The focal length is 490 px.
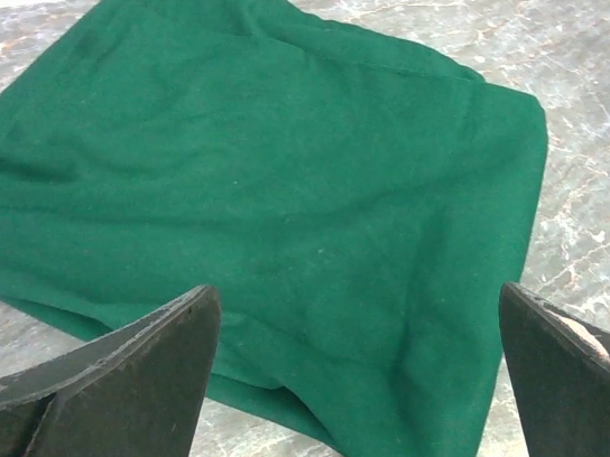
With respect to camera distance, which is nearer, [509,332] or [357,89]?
[509,332]

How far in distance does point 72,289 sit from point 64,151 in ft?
0.359

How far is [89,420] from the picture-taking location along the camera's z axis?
82 millimetres

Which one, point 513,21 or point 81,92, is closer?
point 81,92

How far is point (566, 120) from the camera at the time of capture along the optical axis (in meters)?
0.418

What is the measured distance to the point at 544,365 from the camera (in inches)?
4.13

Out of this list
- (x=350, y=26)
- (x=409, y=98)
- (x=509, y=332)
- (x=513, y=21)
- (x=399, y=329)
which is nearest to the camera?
(x=509, y=332)

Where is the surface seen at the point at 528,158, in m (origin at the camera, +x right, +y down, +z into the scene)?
(0.152, -0.047, 0.312)

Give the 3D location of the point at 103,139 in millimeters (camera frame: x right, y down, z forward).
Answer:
(-139, -62, 359)

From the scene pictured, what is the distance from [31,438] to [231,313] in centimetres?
24.6

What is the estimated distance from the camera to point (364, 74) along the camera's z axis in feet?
1.186

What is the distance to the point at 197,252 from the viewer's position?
0.329 m

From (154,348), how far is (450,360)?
0.671 feet

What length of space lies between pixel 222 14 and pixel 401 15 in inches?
7.65

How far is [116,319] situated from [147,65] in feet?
0.663

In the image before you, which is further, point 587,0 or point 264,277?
point 587,0

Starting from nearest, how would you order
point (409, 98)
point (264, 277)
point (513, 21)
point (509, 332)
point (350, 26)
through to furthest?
point (509, 332) → point (264, 277) → point (409, 98) → point (350, 26) → point (513, 21)

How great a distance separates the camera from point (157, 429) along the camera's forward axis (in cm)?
10.7

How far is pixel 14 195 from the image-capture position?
340 mm

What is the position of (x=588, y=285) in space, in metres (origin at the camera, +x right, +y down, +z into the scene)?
(0.221, 0.044, 0.353)

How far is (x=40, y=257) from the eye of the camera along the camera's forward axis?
0.316m

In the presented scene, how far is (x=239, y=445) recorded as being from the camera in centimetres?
32.5

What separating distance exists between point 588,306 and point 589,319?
11 mm
